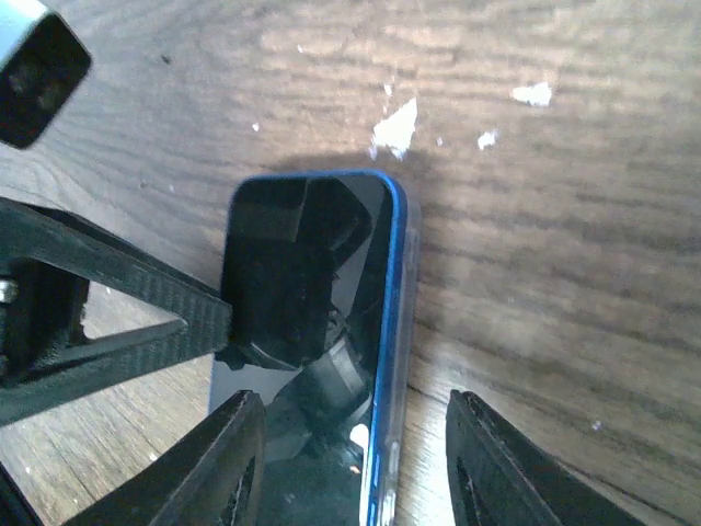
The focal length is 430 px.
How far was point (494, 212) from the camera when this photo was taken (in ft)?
0.40

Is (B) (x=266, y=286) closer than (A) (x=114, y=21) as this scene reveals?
Yes

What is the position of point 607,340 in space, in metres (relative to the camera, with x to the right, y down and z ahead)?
(0.064, 0.019, 0.105)

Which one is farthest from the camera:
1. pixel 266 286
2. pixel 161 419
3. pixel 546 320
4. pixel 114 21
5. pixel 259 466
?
pixel 114 21

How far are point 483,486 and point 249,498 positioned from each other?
0.04 metres

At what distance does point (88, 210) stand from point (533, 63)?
248 millimetres

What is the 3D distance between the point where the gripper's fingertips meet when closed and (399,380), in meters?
0.03

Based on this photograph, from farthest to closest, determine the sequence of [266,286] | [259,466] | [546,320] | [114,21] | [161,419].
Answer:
[114,21] > [161,419] > [266,286] > [546,320] > [259,466]

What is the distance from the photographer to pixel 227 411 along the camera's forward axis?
0.258 ft

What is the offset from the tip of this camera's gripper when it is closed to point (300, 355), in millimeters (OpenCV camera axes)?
(-16, -6, 37)

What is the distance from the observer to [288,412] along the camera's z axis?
0.13 meters

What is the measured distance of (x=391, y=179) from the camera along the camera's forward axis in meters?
0.12

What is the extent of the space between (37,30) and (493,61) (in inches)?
5.42

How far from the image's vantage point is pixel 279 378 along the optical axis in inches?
5.36

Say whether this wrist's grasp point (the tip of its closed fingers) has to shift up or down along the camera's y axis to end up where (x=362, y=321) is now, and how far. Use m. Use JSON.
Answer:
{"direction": "up", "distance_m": 0.018}

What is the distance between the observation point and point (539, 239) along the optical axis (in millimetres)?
116

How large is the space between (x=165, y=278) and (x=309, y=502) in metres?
0.08

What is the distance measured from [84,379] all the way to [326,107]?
0.12 metres

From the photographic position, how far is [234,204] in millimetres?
155

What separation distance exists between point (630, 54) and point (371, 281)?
0.288 ft

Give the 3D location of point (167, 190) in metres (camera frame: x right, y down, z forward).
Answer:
(-0.090, -0.036, 0.211)

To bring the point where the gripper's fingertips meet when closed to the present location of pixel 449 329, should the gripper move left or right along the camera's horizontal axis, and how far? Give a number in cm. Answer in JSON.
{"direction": "right", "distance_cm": 2.9}

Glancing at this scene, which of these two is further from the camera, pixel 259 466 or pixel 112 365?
pixel 112 365

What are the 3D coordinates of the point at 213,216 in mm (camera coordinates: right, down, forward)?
(-60, -21, 190)

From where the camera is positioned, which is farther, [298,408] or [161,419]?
[161,419]

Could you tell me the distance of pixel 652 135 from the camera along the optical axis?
103 mm

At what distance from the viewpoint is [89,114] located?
260 mm
